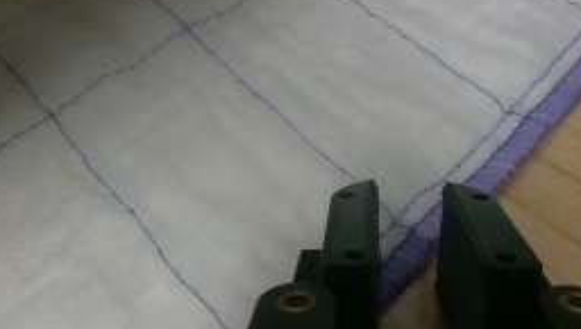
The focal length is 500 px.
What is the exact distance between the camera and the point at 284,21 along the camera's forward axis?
15.1 centimetres

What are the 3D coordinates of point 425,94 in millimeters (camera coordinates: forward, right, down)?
(124, 34, -18)

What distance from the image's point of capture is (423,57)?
0.461 feet

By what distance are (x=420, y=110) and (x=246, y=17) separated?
66 mm

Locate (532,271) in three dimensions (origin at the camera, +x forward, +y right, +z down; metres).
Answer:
(0.065, 0.034, 0.015)

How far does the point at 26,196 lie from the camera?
11.5cm

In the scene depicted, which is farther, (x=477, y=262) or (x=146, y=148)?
(x=146, y=148)

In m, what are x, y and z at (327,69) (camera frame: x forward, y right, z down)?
(0.135, 0.010, -0.025)

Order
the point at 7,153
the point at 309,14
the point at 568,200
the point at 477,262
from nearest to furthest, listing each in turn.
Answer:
the point at 477,262 < the point at 568,200 < the point at 7,153 < the point at 309,14

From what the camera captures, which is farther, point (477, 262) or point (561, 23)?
point (561, 23)

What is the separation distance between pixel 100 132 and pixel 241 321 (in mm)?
73

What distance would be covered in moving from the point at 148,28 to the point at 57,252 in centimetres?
8.1

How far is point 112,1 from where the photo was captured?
16.8 centimetres

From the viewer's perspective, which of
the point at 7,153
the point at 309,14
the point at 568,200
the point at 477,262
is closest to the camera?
the point at 477,262

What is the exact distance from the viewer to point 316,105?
0.13m

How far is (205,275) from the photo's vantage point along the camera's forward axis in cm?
9.8

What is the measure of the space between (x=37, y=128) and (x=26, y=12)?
48 millimetres

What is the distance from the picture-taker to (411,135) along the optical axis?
0.374 feet

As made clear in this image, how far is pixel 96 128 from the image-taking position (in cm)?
14.2

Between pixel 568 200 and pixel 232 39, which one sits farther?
pixel 232 39

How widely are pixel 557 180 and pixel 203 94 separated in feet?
0.32

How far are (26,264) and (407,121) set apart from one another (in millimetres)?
87

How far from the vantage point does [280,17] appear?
15.4 centimetres
